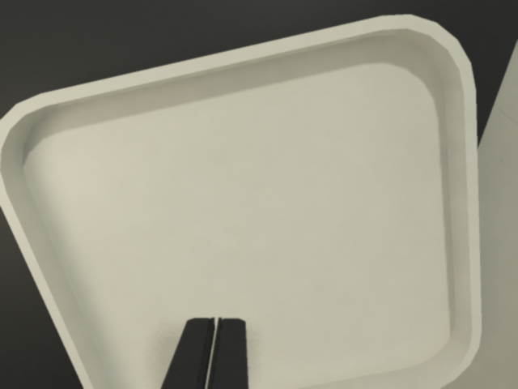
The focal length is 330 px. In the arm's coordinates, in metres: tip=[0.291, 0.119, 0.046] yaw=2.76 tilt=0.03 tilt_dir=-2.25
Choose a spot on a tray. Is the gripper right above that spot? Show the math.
Tray: pixel (261, 209)
Where the gripper would land: (235, 203)
Gap right in the picture ≈ 0.017 m
Gap up in the picture ≈ -0.004 m
Picture right, in the arm's axes = (cos(yaw), sin(yaw)) = (cos(2.76), sin(2.76)) = (-0.928, 0.372)
Picture up, in the arm's axes = (-sin(yaw), cos(yaw)) = (-0.372, -0.928)
Move = gap right × picture right + gap up × picture up = 0.017 × (-0.928, 0.372) + (-0.004) × (-0.372, -0.928) = (-0.014, 0.010) m
New position = tip + move = (0.291, 0.119) + (-0.014, 0.010) = (0.277, 0.129) m
Distance to move = √((-0.014)² + 0.010²) = 0.017 m
Lined up (within 0.02 m)? 0.017 < 0.02, so yes
